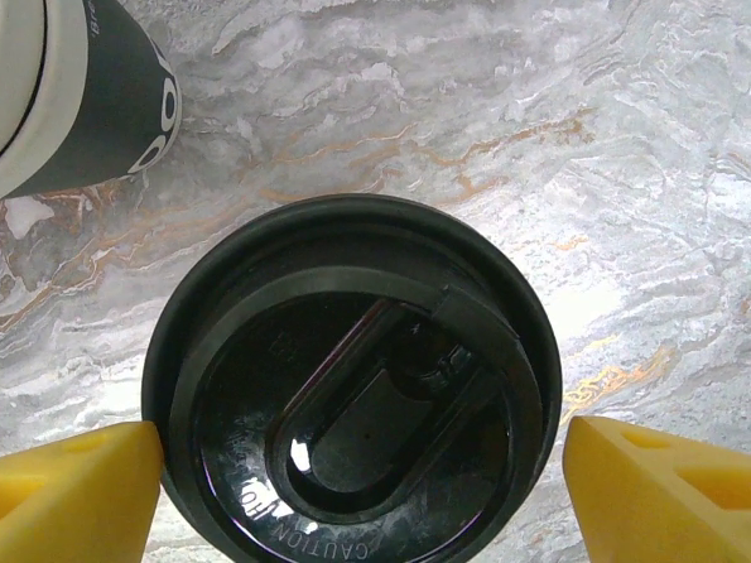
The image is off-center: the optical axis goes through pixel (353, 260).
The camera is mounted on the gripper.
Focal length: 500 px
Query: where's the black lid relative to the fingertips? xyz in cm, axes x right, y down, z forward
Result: [-0.2, -1.3, -0.4]
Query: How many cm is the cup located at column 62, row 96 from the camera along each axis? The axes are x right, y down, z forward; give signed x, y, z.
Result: [-6.5, -3.7, 10.9]
